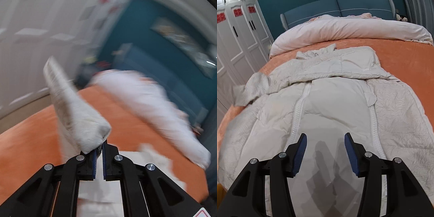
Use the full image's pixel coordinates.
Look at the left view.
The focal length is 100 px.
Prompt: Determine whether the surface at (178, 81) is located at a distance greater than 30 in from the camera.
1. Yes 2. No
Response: 1

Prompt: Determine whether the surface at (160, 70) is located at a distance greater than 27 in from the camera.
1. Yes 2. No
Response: 1

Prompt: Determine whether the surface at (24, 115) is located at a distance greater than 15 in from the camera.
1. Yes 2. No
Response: 1

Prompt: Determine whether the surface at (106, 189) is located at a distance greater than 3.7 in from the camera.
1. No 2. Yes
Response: 2

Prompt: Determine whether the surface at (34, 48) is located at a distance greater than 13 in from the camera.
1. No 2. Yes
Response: 2

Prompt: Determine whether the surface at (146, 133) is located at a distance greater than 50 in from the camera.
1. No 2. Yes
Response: 1

